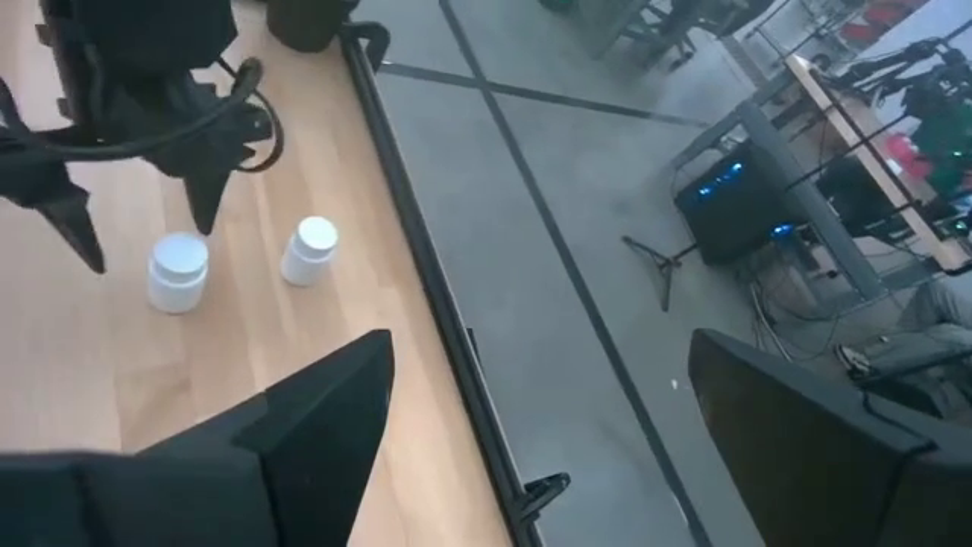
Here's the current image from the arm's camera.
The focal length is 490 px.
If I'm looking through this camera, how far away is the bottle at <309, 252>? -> about 17.6 inches
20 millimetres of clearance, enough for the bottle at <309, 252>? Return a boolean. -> false
